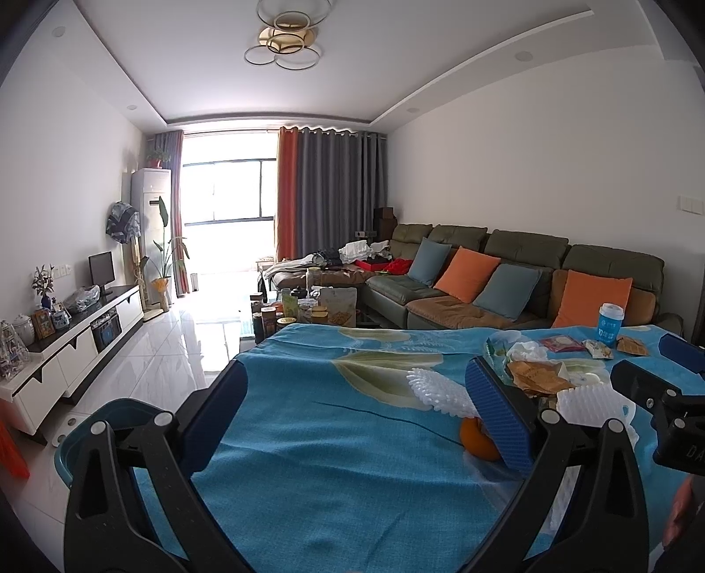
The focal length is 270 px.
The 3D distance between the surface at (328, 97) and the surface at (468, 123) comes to 1.49m.
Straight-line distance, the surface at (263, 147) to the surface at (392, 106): 1.73m.
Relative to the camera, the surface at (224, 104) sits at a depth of 2.22m.
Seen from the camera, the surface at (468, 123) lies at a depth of 2.02m.
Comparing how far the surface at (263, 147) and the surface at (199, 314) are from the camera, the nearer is the surface at (199, 314).
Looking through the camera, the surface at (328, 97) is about 2.44m away.
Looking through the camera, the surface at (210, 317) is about 2.31m away.
